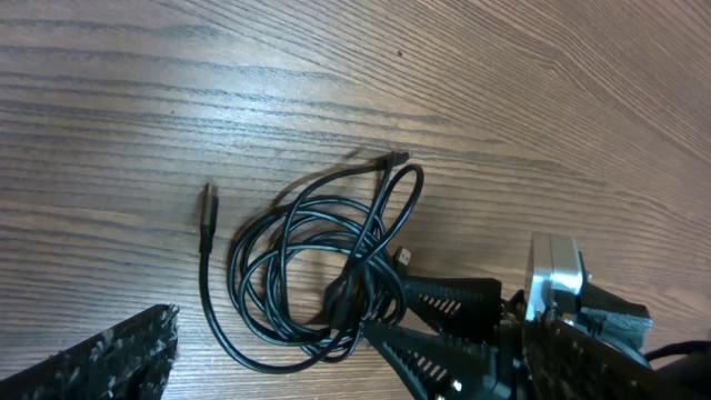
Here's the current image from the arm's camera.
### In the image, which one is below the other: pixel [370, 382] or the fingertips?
In the image, pixel [370, 382] is below the fingertips.

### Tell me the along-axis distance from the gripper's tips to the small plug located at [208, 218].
Roughly 0.130 m ahead of the tips.

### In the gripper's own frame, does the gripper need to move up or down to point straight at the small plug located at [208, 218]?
Go down.

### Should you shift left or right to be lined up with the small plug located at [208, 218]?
The answer is left.

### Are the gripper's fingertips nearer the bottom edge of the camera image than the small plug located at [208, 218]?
Yes.

